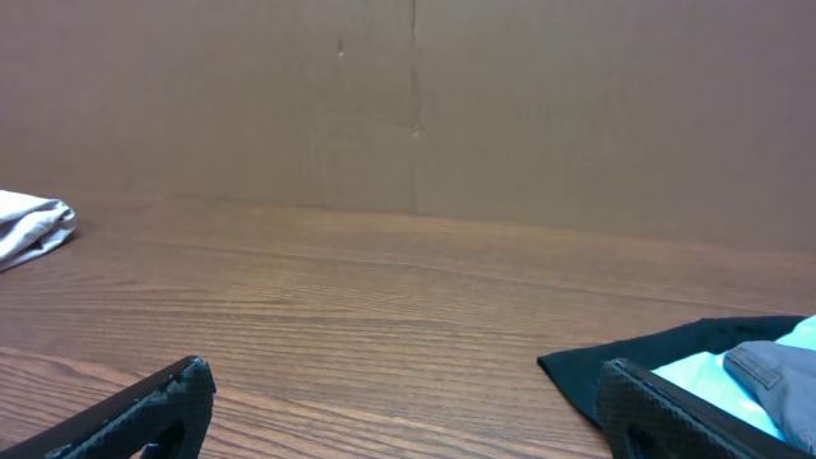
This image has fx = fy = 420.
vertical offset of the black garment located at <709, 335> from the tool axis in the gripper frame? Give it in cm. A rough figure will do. 18 cm down.
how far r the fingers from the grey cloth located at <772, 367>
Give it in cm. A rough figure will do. Approximately 35 cm.
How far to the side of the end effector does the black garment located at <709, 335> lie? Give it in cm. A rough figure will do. 28 cm right.
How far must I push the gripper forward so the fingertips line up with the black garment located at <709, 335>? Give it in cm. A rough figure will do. Approximately 23 cm.
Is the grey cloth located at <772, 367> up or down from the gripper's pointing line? Down.
